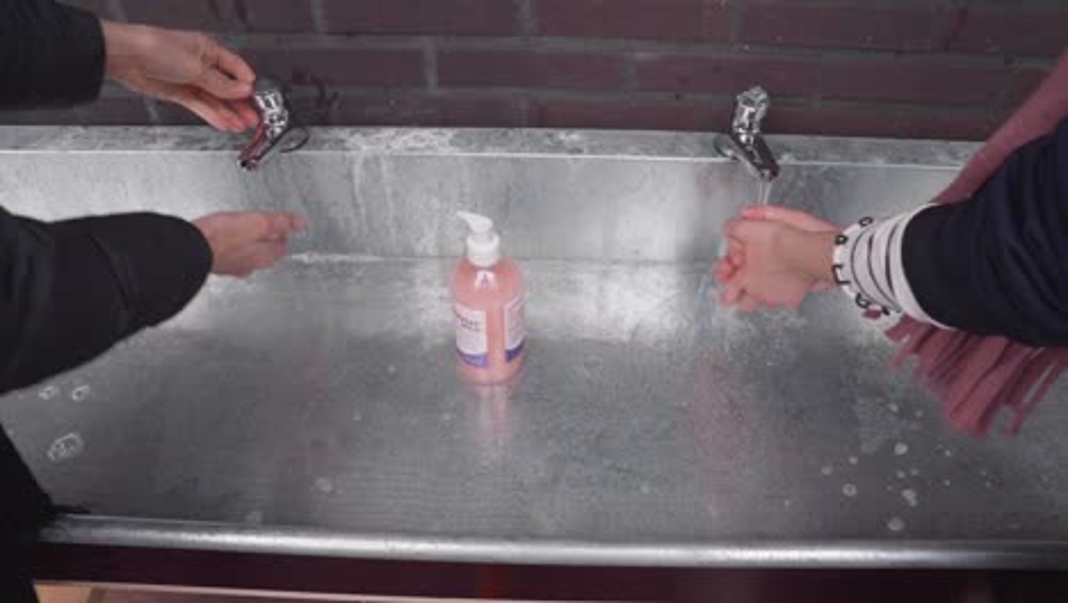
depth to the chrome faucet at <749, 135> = 122.1 cm.
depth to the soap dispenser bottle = 111.3 cm.
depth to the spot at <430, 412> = 117.3 cm.
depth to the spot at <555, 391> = 119.4 cm.
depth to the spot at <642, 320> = 128.4 cm.
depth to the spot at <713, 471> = 111.0 cm.
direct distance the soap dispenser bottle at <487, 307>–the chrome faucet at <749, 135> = 37.0 cm.
